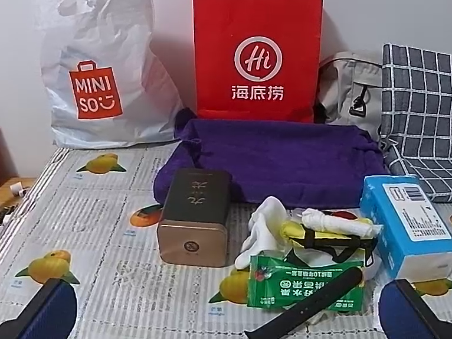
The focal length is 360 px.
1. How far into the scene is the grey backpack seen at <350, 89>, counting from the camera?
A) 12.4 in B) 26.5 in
B) 26.5 in
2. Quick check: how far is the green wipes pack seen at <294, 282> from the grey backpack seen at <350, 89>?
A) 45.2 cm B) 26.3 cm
A) 45.2 cm
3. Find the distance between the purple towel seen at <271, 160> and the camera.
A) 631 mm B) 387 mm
A) 631 mm
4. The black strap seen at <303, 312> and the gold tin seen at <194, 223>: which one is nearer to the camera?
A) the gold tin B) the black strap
B) the black strap
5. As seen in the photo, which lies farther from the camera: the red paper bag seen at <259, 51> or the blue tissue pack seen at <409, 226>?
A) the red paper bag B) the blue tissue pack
A) the red paper bag
